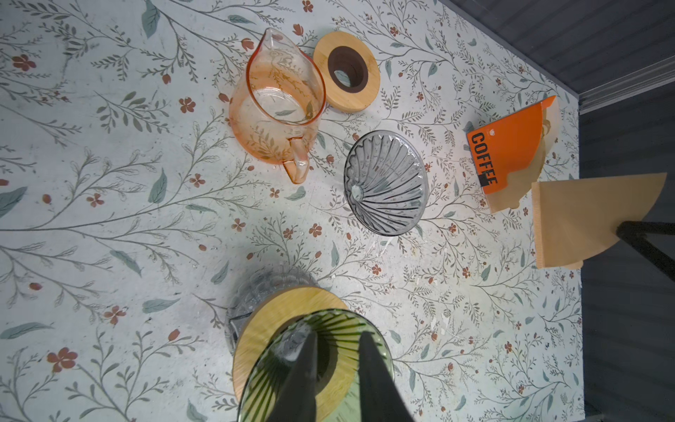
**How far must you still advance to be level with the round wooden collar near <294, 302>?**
Around 7.5 cm to go.

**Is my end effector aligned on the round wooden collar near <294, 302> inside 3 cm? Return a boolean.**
false

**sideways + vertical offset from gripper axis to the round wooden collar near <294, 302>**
Move the gripper 3.3 cm left and 5.6 cm down.

